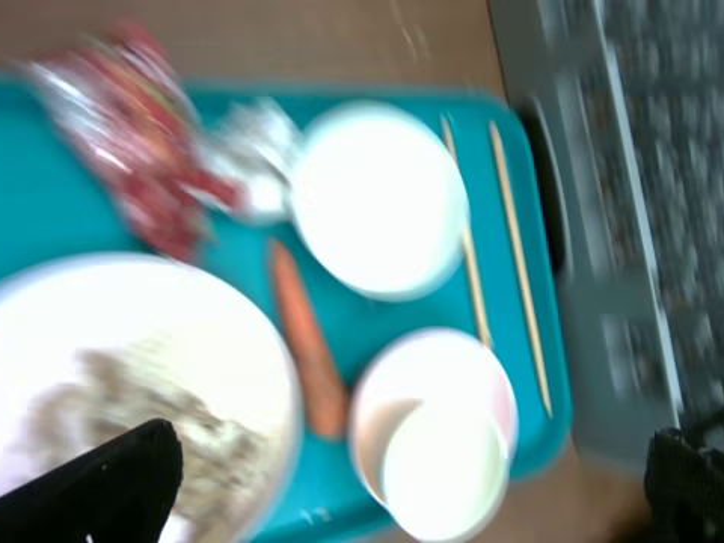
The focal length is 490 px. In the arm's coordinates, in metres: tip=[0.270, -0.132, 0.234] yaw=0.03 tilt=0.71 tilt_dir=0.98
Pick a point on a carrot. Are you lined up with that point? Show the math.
Carrot: at (325, 389)
Spot straight below the gripper: (246, 361)
Offset right in the image ~ 0.047 m
Offset up in the image ~ -0.018 m
Image right, in the arm's axes = (cos(yaw), sin(yaw)) = (cos(0.03), sin(0.03)) = (1.000, 0.030)
Image up, in the arm's axes = (-sin(yaw), cos(yaw)) = (-0.030, 1.000)
Move = offset right * image right + offset up * image up = 0.047 * (1.000, 0.030) + (-0.018) * (-0.030, 1.000) = (0.048, -0.017) m
Target = tip + move = (0.270, -0.132) + (0.048, -0.017) = (0.318, -0.149) m
Length of the move = sqrt(0.048**2 + (-0.017)**2) = 0.051 m
Lined up (within 0.02 m)? 0.051 >= 0.02, so no
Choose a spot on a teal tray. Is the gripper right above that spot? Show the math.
Teal tray: at (23, 213)
Spot straight below the gripper: (246, 361)
Offset right in the image ~ -0.121 m
Offset up in the image ~ 0.082 m
Image right, in the arm's axes = (cos(yaw), sin(yaw)) = (cos(0.03), sin(0.03)) = (1.000, 0.030)
Image up, in the arm's axes = (-sin(yaw), cos(yaw)) = (-0.030, 1.000)
Move = offset right * image right + offset up * image up = -0.121 * (1.000, 0.030) + 0.082 * (-0.030, 1.000) = (-0.123, 0.078) m
Target = tip + move = (0.270, -0.132) + (-0.123, 0.078) = (0.147, -0.054) m
Length of the move = sqrt((-0.123)**2 + 0.078**2) = 0.146 m
Lined up (within 0.02 m)? 0.146 >= 0.02, so no
